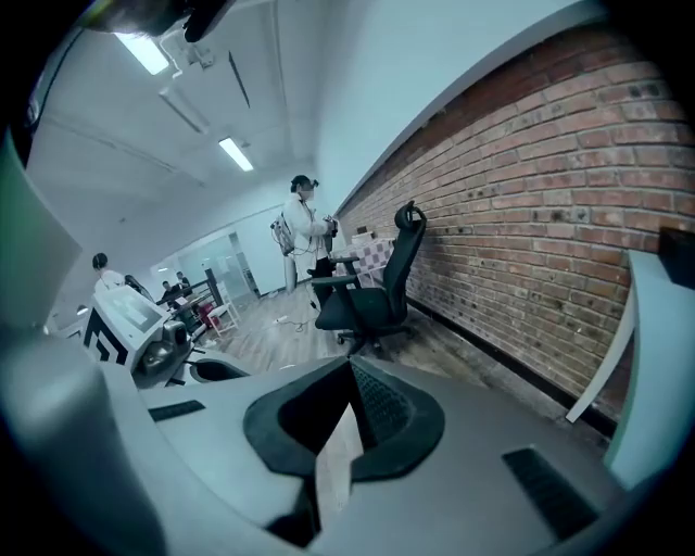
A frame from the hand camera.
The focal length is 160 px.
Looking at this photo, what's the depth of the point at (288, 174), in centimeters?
Depth: 369.7 centimeters.
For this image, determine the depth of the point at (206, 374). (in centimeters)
The camera is 12.9 centimeters from the point at (206, 374).
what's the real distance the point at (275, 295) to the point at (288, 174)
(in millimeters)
I'd say 3134 millimeters.
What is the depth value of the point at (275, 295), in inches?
The depth is 151.8 inches.
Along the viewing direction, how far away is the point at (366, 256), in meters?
About 1.548 meters.
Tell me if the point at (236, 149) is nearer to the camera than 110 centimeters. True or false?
false
